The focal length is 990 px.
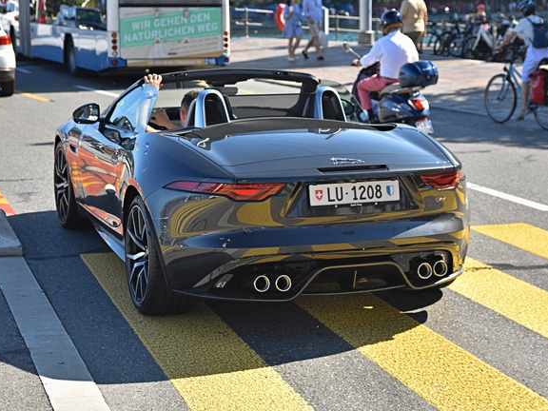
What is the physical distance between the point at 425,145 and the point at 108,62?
15732 mm

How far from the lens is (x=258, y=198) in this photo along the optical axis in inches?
186

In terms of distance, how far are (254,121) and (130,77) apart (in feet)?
62.8

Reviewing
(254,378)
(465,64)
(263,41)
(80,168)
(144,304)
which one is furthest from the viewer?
(263,41)

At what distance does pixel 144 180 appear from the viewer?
17.1 feet

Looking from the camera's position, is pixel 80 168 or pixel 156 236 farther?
pixel 80 168

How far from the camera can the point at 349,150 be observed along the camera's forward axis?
199 inches

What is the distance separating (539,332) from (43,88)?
16.4 metres

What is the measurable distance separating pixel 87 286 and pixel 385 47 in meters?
6.56

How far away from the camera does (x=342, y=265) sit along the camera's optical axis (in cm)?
479

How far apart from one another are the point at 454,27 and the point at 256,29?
38.9 feet

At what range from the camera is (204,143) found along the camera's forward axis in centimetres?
516

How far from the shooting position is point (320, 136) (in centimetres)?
533

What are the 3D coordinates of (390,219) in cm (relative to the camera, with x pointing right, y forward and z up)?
(58, 490, -7)

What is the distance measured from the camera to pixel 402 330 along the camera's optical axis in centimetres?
516

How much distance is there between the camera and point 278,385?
14.3ft

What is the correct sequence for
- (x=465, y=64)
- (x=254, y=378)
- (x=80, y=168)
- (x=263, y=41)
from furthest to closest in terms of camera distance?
(x=263, y=41)
(x=465, y=64)
(x=80, y=168)
(x=254, y=378)

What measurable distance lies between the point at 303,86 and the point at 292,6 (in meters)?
21.8

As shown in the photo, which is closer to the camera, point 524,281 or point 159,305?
point 159,305

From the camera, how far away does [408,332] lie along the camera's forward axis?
16.8 ft

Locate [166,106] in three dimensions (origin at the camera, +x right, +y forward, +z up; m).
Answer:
(-0.73, 6.75, 0.67)

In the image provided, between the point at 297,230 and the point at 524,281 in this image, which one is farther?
the point at 524,281

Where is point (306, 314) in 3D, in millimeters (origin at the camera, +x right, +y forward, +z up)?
(180, 5448, -597)
